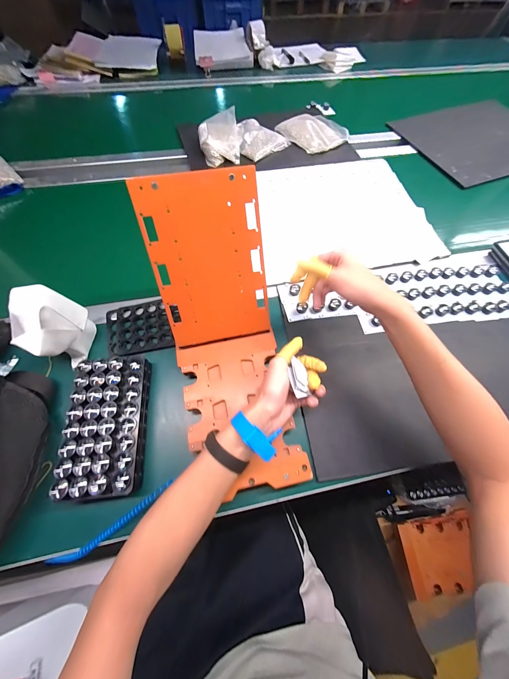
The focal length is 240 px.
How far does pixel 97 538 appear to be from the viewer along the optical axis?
314 millimetres

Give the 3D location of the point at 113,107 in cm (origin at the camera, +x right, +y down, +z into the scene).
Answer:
(-53.6, -88.4, 89.9)

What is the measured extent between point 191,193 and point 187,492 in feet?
1.200

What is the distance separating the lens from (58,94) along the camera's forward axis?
0.829 metres

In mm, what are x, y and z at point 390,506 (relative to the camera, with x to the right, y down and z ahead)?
(440, 542, 765)

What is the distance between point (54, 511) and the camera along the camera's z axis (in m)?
0.314

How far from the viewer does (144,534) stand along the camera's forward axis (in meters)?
0.260

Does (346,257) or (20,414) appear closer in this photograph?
(346,257)

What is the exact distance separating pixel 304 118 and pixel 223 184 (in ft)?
2.113

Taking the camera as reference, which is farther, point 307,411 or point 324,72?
point 324,72

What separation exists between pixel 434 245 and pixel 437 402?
0.441 meters

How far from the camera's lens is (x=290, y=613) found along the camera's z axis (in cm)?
40.1

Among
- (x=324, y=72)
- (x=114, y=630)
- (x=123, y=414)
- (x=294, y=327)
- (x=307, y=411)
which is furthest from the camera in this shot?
(x=324, y=72)

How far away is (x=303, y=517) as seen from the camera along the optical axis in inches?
25.77

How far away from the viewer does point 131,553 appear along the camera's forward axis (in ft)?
0.830

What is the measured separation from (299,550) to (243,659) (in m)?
0.167

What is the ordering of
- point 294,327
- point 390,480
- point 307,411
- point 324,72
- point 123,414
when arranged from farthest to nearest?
1. point 324,72
2. point 390,480
3. point 294,327
4. point 307,411
5. point 123,414

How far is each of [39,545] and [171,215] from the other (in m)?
0.459

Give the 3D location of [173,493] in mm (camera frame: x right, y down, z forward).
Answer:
(-94, 180, 276)

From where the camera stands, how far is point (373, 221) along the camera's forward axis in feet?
1.968

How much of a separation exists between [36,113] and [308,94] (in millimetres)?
1040

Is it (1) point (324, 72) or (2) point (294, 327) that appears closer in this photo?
(2) point (294, 327)

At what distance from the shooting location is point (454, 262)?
0.525 meters
